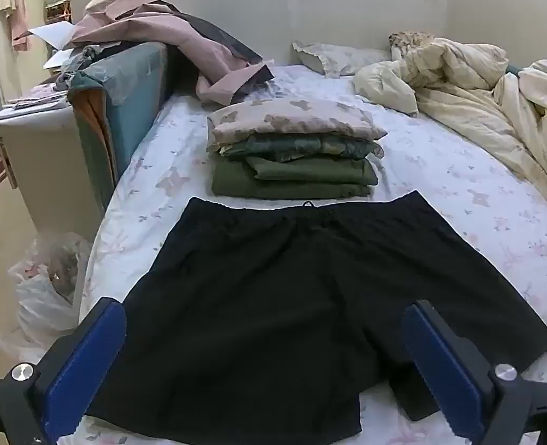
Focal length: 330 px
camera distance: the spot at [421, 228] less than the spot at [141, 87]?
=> yes
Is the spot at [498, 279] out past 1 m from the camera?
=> no
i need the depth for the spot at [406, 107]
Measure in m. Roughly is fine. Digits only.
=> 0.96
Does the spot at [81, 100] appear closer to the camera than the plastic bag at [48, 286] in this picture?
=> yes
